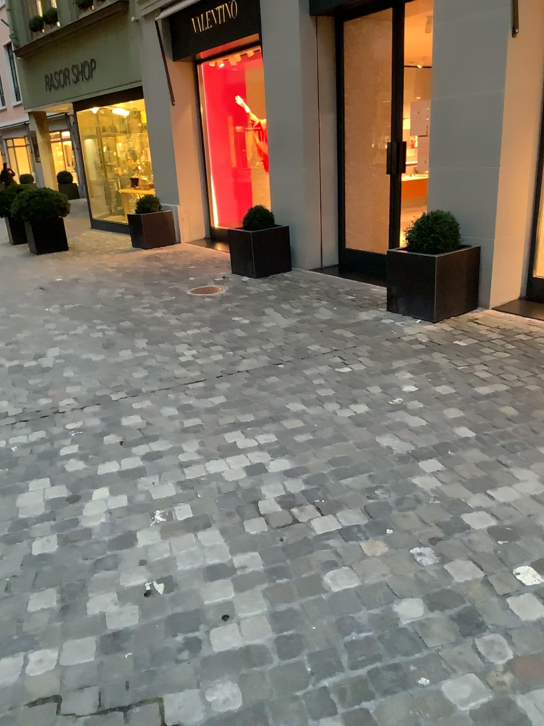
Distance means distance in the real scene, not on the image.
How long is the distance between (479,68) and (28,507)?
165 inches

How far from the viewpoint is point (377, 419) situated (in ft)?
9.90

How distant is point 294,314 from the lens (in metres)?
4.93

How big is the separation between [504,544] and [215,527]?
1013 mm

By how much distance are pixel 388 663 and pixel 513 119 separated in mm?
4017

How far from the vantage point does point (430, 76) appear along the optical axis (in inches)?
183

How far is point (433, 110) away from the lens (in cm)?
468

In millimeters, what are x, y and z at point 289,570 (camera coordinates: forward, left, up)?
(1966, -60, -704)

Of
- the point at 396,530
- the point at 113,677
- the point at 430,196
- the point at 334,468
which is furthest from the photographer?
the point at 430,196

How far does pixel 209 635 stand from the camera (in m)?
1.73

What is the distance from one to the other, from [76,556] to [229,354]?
216cm

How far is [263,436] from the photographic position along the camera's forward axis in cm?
291

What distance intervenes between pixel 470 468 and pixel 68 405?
224cm

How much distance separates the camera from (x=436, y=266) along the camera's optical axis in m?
4.50

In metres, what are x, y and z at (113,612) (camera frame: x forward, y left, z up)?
(1.84, 0.48, -0.79)

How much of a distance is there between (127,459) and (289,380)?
1177 mm

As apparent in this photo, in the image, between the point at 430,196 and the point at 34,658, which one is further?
the point at 430,196

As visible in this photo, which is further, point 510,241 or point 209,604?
point 510,241

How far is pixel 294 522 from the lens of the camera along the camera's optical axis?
7.31 ft

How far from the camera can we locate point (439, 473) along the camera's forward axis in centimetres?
248

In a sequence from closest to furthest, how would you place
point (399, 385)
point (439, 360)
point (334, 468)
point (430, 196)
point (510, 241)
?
point (334, 468) → point (399, 385) → point (439, 360) → point (510, 241) → point (430, 196)

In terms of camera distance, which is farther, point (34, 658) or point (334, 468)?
point (334, 468)

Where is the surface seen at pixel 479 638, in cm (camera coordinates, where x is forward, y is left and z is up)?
(165, -57, -78)
